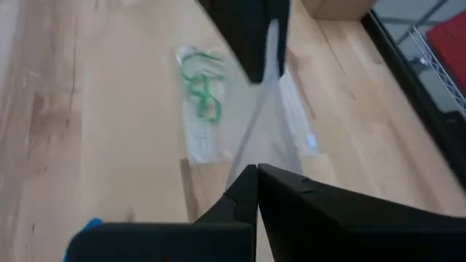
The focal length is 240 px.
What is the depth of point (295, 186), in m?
0.070
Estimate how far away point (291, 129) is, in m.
0.291
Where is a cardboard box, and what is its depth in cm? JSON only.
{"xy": [350, 10], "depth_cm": 40.5}
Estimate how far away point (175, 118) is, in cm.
26.1
